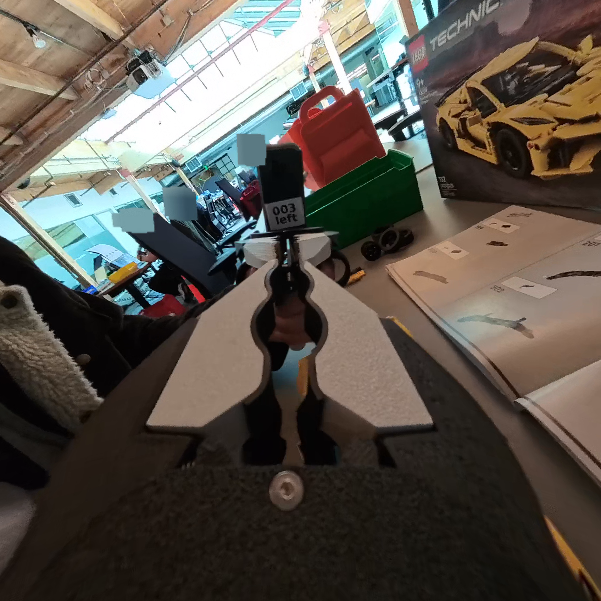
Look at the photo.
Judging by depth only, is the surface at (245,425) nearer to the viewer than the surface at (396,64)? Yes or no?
yes
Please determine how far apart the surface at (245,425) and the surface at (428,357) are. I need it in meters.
0.05
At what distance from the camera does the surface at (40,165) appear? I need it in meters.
4.45
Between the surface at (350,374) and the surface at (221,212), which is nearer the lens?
surface at (350,374)
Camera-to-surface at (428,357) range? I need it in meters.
0.08
